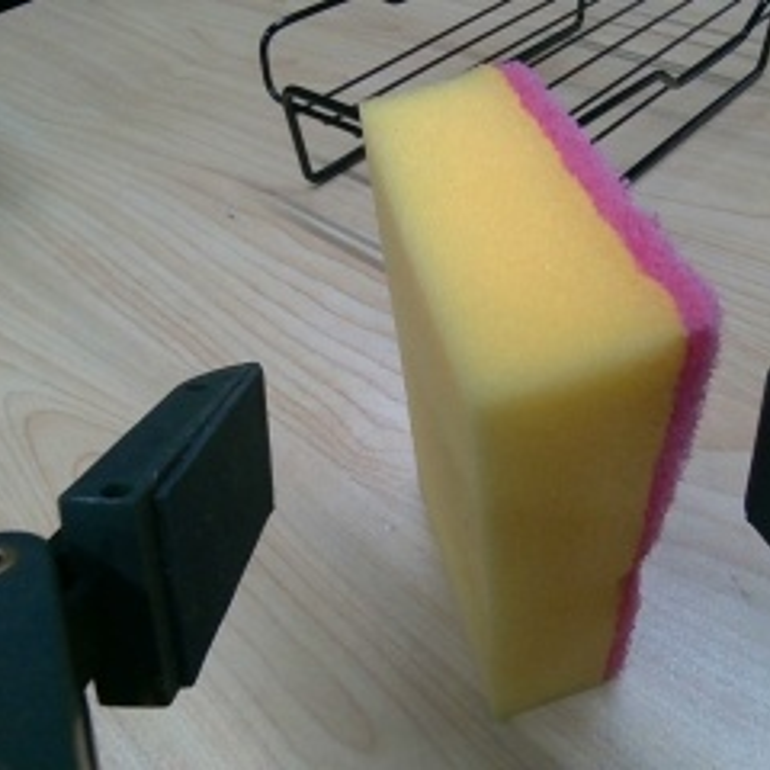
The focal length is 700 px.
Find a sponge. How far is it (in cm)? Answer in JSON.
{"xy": [556, 316], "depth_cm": 7.8}
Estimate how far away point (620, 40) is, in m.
0.367
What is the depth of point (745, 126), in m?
0.306
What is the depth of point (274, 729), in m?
0.154
